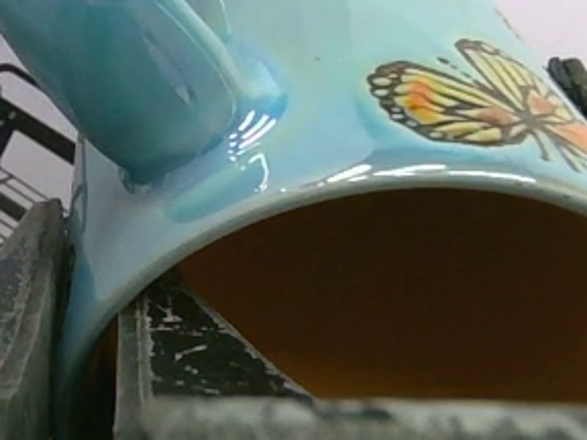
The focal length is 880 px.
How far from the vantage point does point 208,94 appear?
0.323 feet

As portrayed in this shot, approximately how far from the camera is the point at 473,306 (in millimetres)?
159

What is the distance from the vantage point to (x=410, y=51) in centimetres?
11.3

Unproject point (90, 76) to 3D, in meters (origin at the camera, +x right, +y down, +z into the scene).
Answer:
(-0.022, -0.016, 0.093)

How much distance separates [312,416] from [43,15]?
2.66 inches

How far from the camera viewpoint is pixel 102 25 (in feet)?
0.295

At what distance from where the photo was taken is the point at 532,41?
0.828 meters

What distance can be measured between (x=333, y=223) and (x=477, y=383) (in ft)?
0.117

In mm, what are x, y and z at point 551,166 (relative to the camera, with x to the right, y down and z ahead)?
(27, -6, 102)

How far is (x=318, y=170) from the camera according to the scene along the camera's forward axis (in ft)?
0.314

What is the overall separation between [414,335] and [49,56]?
0.092 metres

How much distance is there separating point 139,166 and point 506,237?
0.245 ft

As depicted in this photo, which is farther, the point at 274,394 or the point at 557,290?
the point at 557,290

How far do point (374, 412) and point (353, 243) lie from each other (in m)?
0.128

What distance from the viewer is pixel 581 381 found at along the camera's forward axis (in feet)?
0.478

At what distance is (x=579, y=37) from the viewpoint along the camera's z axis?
0.822 m

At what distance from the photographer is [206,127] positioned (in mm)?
100

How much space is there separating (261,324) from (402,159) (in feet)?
0.232

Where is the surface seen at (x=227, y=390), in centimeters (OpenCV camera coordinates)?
(-0.6, 1.5, 7.8)
